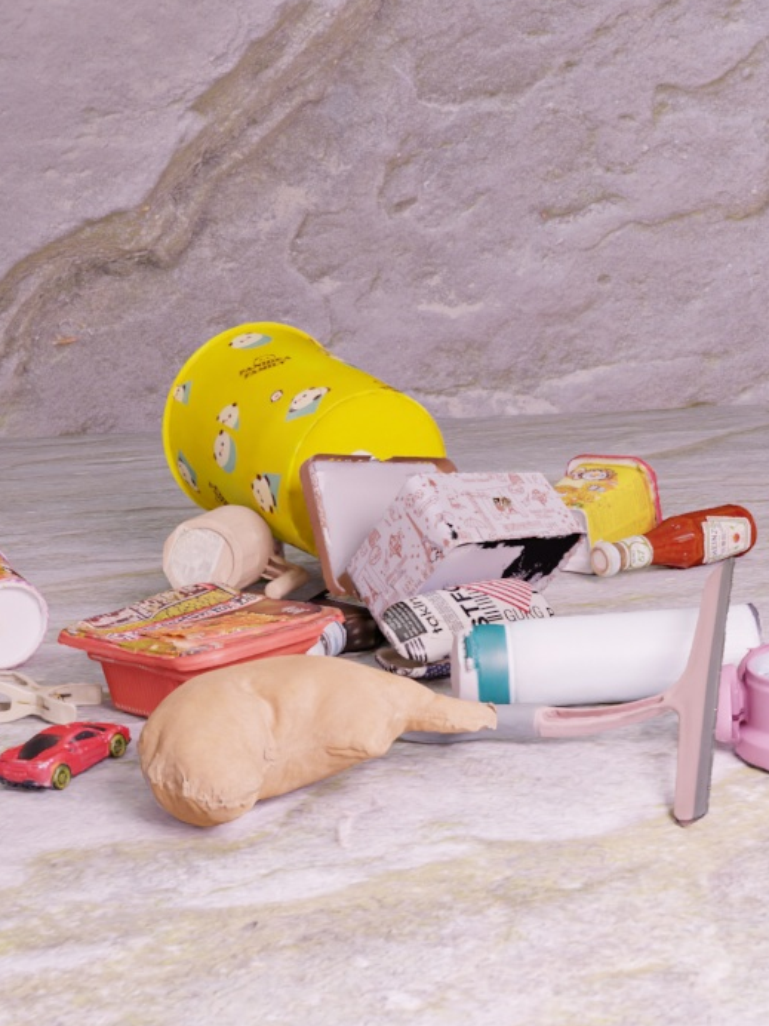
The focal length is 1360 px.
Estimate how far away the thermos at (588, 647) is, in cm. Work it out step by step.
Edges: (452, 663), (760, 643)
Actual size across the view ~ 22.6 cm
Size in pixels = sqrt((760 - 452)**2 + (663 - 643)**2) = 309 px
Depth = focal length * actual size / size in pixels = 1360 * 22.6 / 309 = 99.5 cm
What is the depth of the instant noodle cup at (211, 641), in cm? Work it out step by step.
Edges: (111, 702), (339, 612)
Actual size across the view ~ 19.1 cm
Size in pixels = sqrt((339 - 111)**2 + (702 - 612)**2) = 245 px
Depth = focal length * actual size / size in pixels = 1360 * 19.1 / 245 = 106.0 cm
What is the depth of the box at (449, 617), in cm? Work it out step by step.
Edges: (374, 654), (551, 611)
Actual size across the view ~ 15.0 cm
Size in pixels = sqrt((551 - 374)**2 + (654 - 611)**2) = 182 px
Depth = focal length * actual size / size in pixels = 1360 * 15.0 / 182 = 112.1 cm
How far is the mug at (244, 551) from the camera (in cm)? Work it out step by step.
Edges: (162, 561), (308, 575)
Actual size across the view ~ 14.1 cm
Size in pixels = sqrt((308 - 162)**2 + (575 - 561)**2) = 147 px
Depth = focal length * actual size / size in pixels = 1360 * 14.1 / 147 = 130.4 cm
